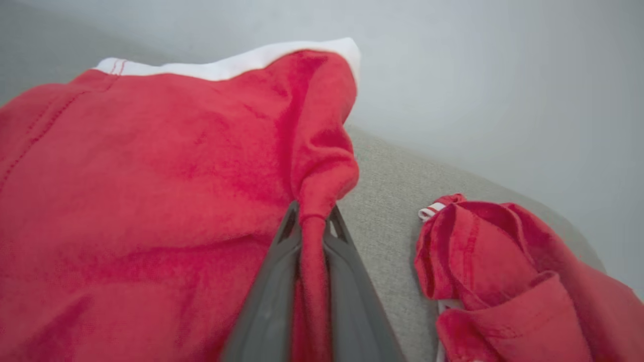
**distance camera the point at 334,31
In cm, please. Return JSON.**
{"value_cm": 33.0}

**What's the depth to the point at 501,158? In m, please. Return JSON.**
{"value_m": 0.408}

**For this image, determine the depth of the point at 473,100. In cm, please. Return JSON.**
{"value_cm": 35.2}

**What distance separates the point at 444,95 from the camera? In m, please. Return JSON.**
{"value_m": 0.357}

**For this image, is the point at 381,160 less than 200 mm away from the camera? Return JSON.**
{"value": false}

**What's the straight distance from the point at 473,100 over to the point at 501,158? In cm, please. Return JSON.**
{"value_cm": 12.8}

